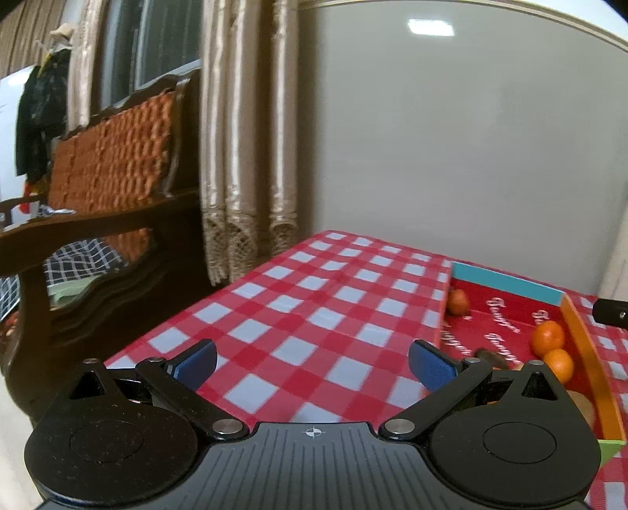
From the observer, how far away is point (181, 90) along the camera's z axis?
22.06 inches

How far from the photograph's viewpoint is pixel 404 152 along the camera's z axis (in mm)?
518

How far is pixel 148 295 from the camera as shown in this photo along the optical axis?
0.615 metres

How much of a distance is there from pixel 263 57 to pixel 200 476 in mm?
650

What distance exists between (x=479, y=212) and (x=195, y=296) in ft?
2.269

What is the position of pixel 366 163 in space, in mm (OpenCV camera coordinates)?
(109, -220, 565)

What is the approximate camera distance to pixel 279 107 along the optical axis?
521 millimetres

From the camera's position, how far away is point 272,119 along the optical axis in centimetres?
53.6

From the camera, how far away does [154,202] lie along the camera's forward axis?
0.554 m

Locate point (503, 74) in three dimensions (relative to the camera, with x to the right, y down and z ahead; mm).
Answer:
(348, -360, 360)

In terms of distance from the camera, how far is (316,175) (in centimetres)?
62.9

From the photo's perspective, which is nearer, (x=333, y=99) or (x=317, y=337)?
(x=317, y=337)

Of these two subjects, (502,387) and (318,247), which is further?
(318,247)

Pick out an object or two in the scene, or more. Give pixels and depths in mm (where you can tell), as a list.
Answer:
- box (506, 286): 303 mm
- dark wooden bench (102, 243)
- oranges (548, 336): 228 mm

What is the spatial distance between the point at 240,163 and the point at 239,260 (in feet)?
0.658

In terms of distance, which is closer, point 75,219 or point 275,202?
point 75,219

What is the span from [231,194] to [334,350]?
409 millimetres

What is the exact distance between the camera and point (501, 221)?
0.468m
